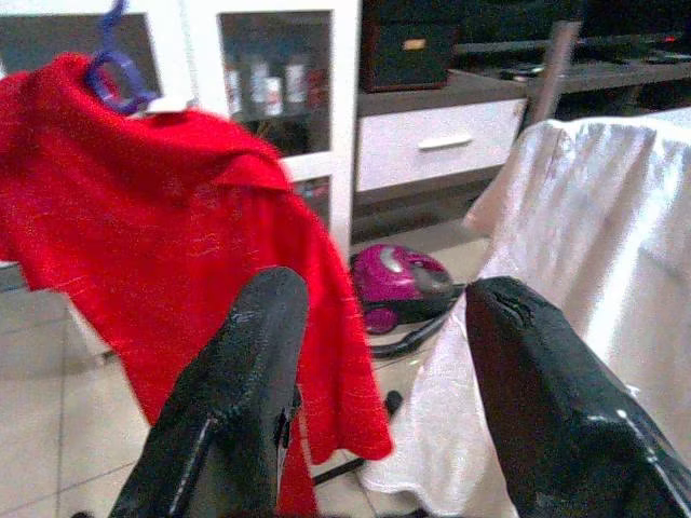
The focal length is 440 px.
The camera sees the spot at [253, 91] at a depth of 90.8 centimetres.
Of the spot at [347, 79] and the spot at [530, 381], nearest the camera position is the spot at [530, 381].
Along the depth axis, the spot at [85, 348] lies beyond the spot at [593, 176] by 74.5 centimetres.
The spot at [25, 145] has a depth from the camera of 33.9 centimetres.
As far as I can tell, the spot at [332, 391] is 37.0 centimetres from the camera.
